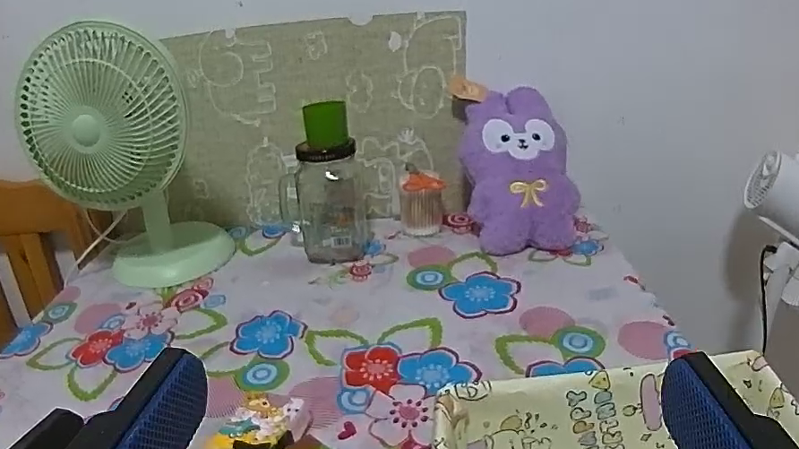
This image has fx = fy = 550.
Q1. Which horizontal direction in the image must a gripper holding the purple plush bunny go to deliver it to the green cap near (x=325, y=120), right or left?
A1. left

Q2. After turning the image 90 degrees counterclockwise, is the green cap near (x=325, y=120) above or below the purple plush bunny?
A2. below

